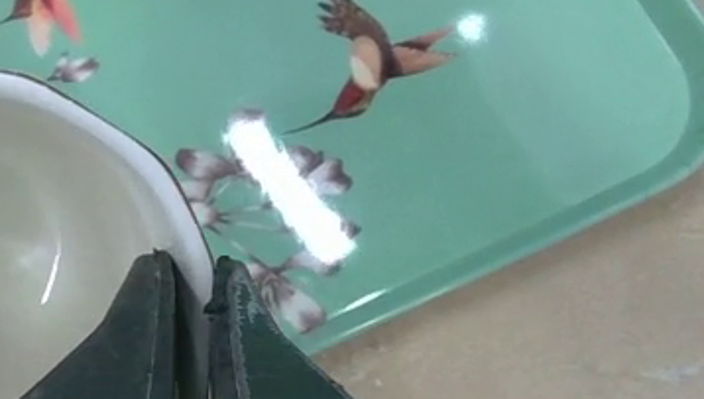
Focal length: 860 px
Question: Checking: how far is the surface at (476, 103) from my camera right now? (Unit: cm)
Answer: 35.8 centimetres

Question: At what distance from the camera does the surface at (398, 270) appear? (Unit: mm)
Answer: 347 millimetres

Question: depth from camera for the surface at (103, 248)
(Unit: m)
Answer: 0.166 metres

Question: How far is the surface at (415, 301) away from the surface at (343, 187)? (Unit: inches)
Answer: 2.2 inches

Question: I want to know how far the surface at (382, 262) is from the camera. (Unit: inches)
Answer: 13.7 inches

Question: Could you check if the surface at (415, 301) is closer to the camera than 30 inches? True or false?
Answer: true

